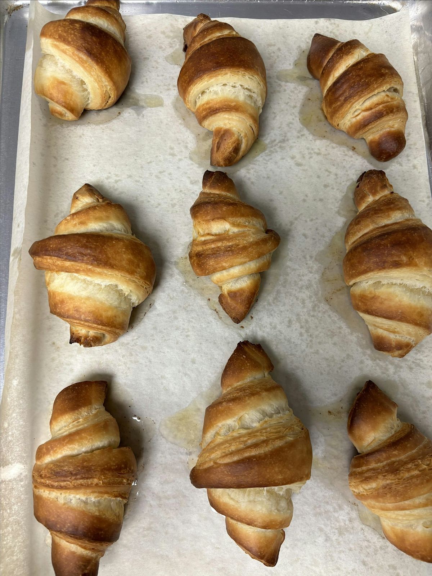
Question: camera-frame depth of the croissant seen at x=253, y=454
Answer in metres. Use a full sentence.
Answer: From the viewpoint of this photo, the croissant seen at x=253, y=454 is 0.315 m away.

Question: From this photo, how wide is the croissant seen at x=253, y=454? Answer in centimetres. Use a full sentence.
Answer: A gripper closing on the croissant seen at x=253, y=454 needs an opening of about 8.0 cm.

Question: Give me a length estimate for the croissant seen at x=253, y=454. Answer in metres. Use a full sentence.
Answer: Measured along its longest side, the croissant seen at x=253, y=454 is about 0.153 m.

